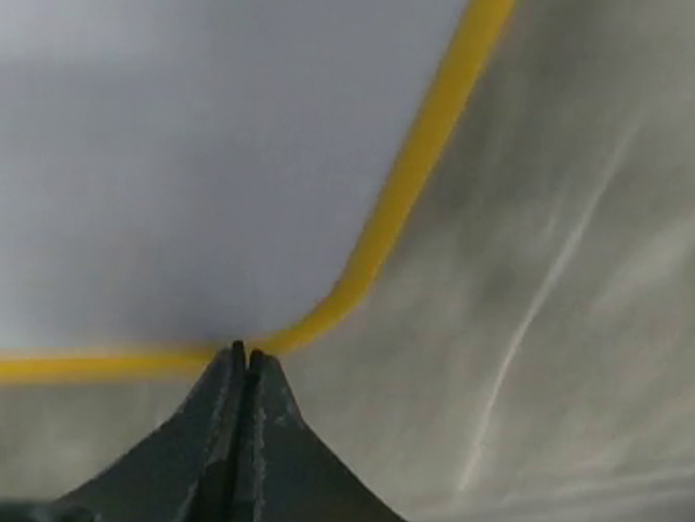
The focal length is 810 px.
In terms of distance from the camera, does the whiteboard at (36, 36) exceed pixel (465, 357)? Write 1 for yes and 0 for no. 0
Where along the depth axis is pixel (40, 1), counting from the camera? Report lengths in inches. Its depth is about 3.9 in.
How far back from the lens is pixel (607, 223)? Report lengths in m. Approximately 0.170 m.
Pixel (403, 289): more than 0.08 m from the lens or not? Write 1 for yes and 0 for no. 1
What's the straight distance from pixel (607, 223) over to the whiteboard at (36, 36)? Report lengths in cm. ~11.8 cm
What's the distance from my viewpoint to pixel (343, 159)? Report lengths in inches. About 5.3 in from the camera.
